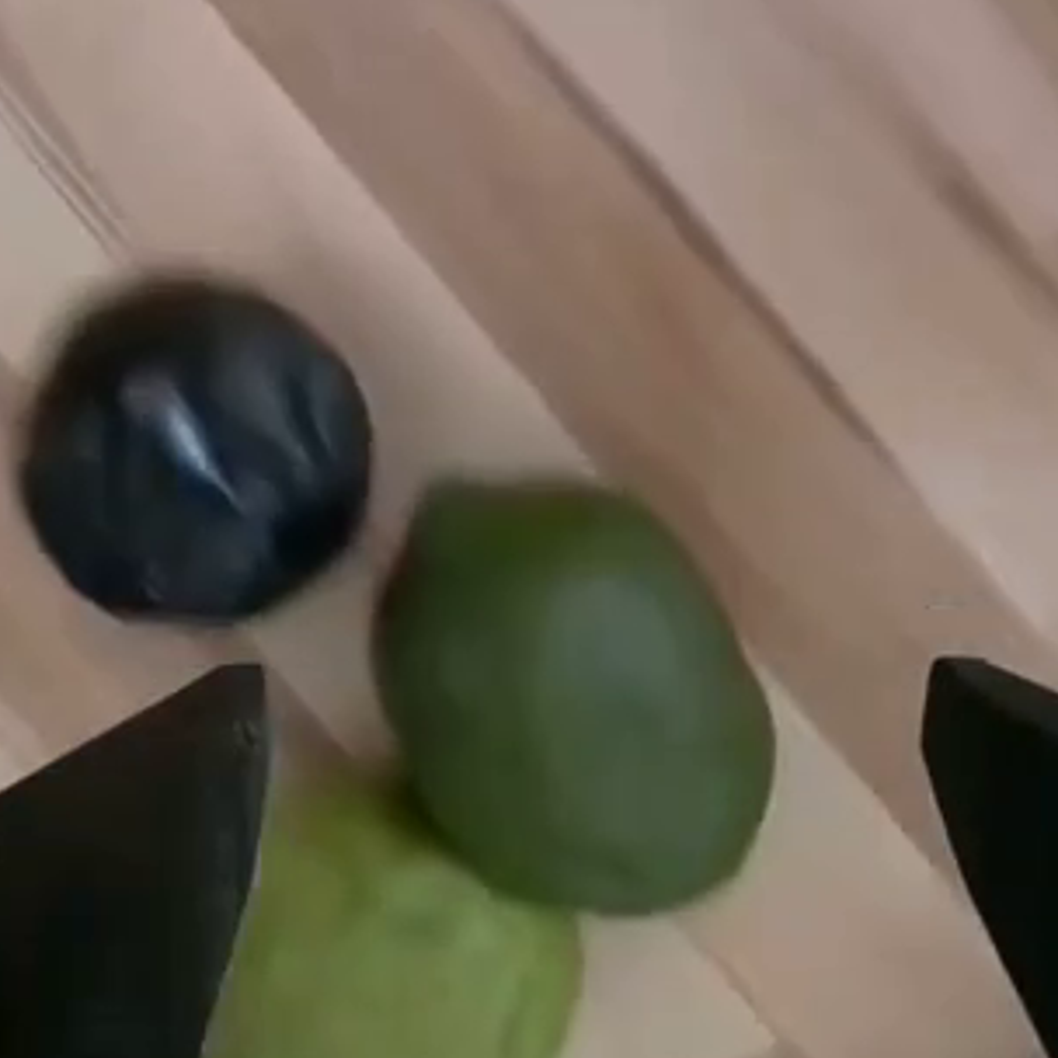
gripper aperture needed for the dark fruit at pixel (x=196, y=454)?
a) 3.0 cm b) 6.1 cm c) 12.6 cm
b) 6.1 cm
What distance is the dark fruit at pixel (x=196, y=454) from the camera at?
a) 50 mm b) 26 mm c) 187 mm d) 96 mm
c) 187 mm
